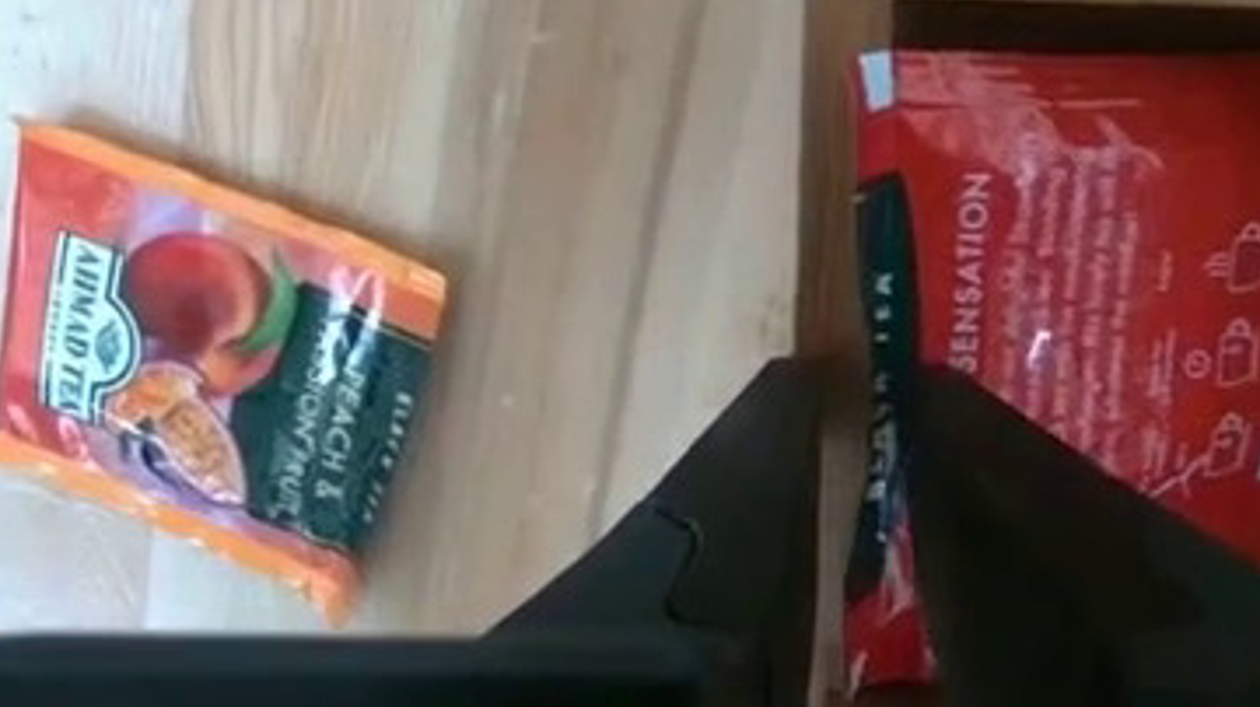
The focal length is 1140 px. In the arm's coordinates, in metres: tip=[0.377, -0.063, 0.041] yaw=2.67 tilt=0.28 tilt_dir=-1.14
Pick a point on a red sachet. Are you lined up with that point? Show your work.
Red sachet: at (1167, 323)
Where the gripper would land: (903, 270)
Gap right in the image: about 0.029 m
Gap up in the image: about 0.005 m, ignoring height (the point only appears below the landing spot because of the viewpoint)
Image right, in the arm's axes = (cos(yaw), sin(yaw)) = (cos(2.67), sin(2.67)) = (-0.891, 0.454)
Image up, in the arm's axes = (-sin(yaw), cos(yaw)) = (-0.454, -0.891)
Move = gap right * image right + gap up * image up = 0.029 * (-0.891, 0.454) + 0.005 * (-0.454, -0.891) = (-0.028, 0.009) m
New position = tip + move = (0.377, -0.063) + (-0.028, 0.009) = (0.349, -0.054) m
Length of the move = sqrt((-0.028)^2 + 0.009^2) = 0.029 m
Lined up (within 0.02 m)? 0.029 >= 0.02, so no
